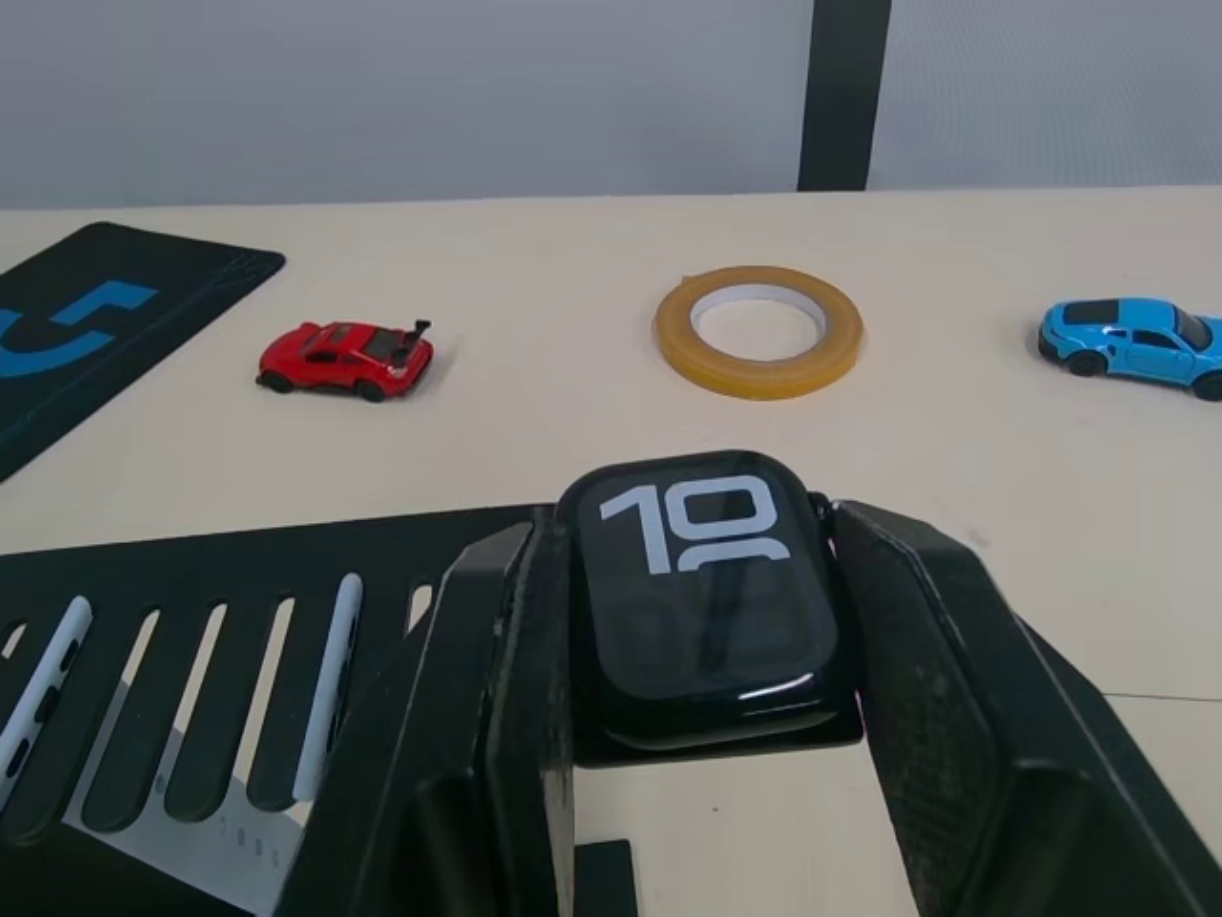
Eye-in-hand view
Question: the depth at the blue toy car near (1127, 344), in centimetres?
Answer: 37.7 cm

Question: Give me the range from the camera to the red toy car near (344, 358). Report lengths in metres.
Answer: 0.418 m

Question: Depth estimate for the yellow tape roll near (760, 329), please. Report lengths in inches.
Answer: 17.4 in

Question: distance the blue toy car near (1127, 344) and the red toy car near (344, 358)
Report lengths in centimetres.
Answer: 41.0 cm

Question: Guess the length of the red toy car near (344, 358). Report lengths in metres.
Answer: 0.099 m

